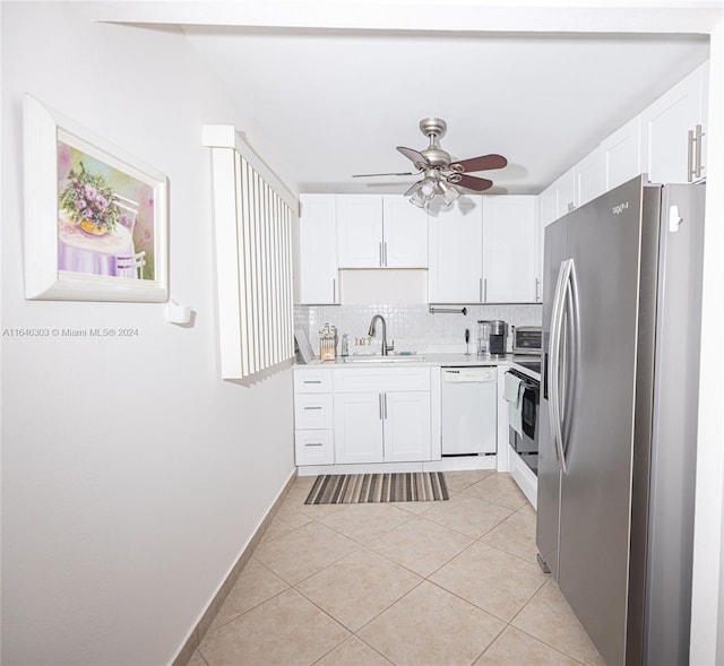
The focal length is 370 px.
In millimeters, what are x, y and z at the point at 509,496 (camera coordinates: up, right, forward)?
(-1204, 1084, 2734)

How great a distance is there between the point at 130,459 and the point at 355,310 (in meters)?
2.69

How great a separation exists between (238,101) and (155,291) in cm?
134

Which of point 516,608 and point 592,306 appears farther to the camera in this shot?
point 516,608

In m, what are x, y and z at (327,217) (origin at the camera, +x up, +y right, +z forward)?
(1.02, -0.31, 3.31)

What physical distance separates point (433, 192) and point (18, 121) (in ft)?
5.98

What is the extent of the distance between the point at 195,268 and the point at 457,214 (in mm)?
2486

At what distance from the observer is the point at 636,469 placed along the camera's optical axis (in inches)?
46.8

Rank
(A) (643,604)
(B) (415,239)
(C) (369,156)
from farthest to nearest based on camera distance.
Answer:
(B) (415,239) → (C) (369,156) → (A) (643,604)

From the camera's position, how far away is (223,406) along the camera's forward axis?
1798 mm

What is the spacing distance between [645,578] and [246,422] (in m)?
1.82

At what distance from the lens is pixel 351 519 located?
2480 mm

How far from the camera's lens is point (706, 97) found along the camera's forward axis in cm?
150

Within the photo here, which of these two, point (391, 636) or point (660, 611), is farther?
point (391, 636)

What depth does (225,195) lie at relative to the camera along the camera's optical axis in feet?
5.60

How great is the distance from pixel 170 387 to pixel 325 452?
1952 millimetres

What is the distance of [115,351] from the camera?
1096 millimetres

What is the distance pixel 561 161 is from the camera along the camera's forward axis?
9.13 ft

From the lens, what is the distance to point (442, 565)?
78.7 inches

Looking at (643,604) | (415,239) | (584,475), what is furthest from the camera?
(415,239)

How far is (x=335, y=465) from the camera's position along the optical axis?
313cm

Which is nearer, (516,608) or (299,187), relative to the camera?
(516,608)

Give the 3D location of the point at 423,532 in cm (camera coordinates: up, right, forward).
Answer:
(-124, 38, 231)
